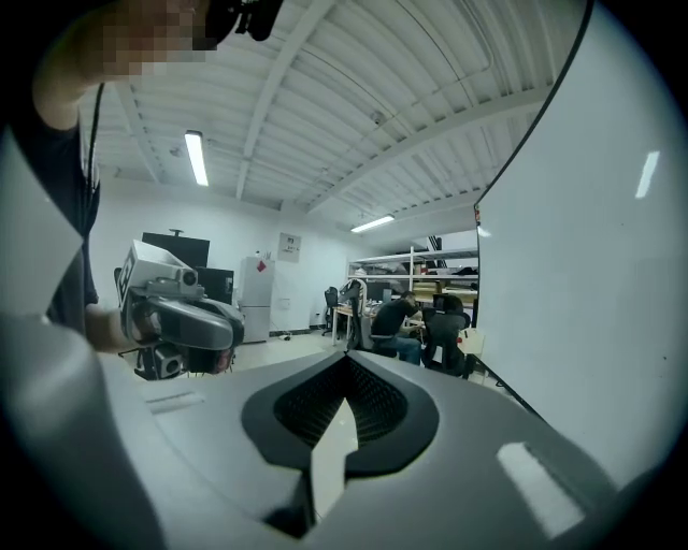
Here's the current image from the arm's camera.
Tell me the distance from the camera to the surface at <316, 212>. Roughly is fine. Reply in plain English. Answer: The distance from the camera to the surface at <316, 212> is 3.6 metres.
how much deeper in the frame is the surface at <258, 196> than the surface at <371, 148>
Roughly is fine. Reply in plain English. Answer: Subtracting the depth of the surface at <371, 148> from that of the surface at <258, 196> gives 1.3 metres.
Between the surface at <258, 196> and the surface at <468, 140>, what's the distance? Roughly is fine. Reply in plain English. Answer: The segment joining the surface at <258, 196> and the surface at <468, 140> has a length of 3.6 metres.
Please give distance of the surface at <371, 148> from the surface at <261, 165>. Roughly is fine. Reply in plain English. Answer: Measured point to point, the surface at <371, 148> and the surface at <261, 165> are 1.7 metres apart.
Camera distance of the surface at <302, 314>? Roughly is fine. Reply in plain English. Answer: Relative to the camera, the surface at <302, 314> sits at a depth of 3.4 metres.
Distance of the surface at <280, 295> from the lens? Roughly is fine. Reply in plain English. Answer: From where the picture was taken, the surface at <280, 295> is about 3.1 metres away.
Estimate the camera's range to the surface at <468, 140>. Roughly is fine. Reply in plain English. Answer: The camera is separated from the surface at <468, 140> by 1.3 metres.
